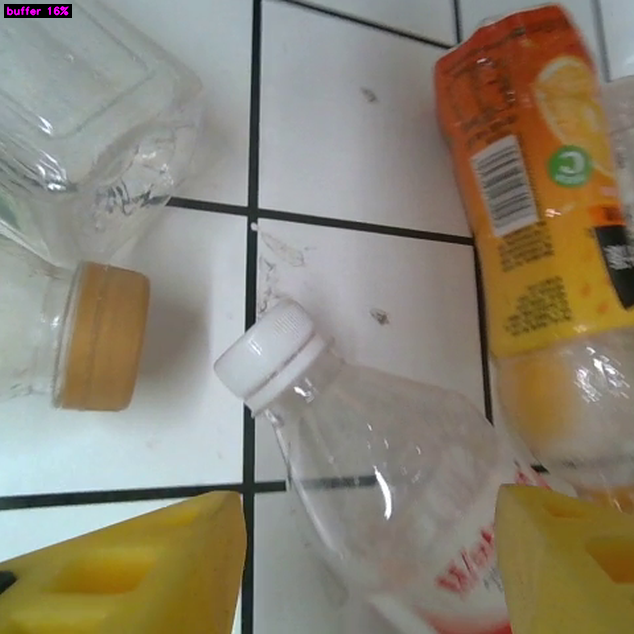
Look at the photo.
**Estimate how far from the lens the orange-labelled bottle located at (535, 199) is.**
approximately 184 millimeters

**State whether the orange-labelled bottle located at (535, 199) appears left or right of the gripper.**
right

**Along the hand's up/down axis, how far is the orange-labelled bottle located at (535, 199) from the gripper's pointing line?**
up: 29 millimeters

